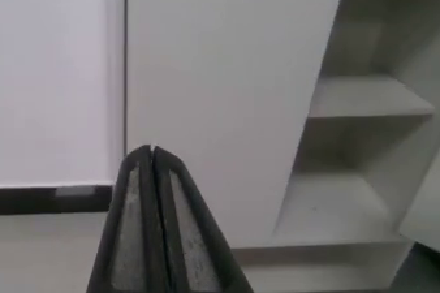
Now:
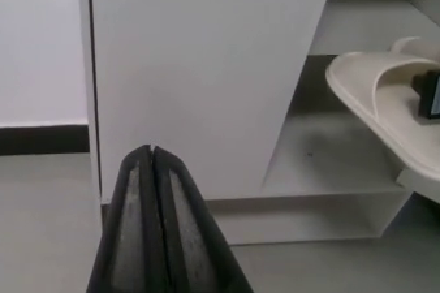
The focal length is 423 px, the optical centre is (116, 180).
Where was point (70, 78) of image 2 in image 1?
[93, 142]
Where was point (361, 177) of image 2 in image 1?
[363, 229]
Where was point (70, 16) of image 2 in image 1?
[96, 88]
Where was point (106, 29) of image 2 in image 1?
[137, 94]
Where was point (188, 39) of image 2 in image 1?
[205, 102]
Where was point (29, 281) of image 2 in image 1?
out of view
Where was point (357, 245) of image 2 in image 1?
out of view
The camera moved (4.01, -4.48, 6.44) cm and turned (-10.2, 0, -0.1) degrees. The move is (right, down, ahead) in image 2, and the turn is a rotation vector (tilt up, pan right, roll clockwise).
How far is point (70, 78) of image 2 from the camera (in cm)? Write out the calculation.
Same point in image 1: (93, 142)
Lens distortion: small
Corrected for the turn = (93, 142) rotated by (10.2, 0, 0.1) degrees = (92, 64)
Disparity in x = 92 - 70 = 22 px
Pixels from centre = 92 - 116 = -24 px
Depth = (focal length * move right - pixels from centre * move ahead) / disparity = (423 * 4.01 - (-24) * 6.44) / 22 = (1696.23 - (-154.56)) / 22 = 1850.79 / 22 = 84.1 cm
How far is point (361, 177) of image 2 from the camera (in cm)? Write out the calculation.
Same point in image 1: (363, 229)
Lens distortion: small
Corrected for the turn = (363, 229) rotated by (10.2, 0, 0.1) degrees = (362, 154)
Disparity in y = 154 - 177 = -23 px
Pixels from centre = 154 - 180 = -26 px
Depth = (focal length * move down - pixels from centre * move ahead) / disparity = (423 * (-4.48) - (-26) * 6.44) / (-23) = (-1895.04 - (-167.44)) / (-23) = -1727.6 / (-23) = 75.1 cm
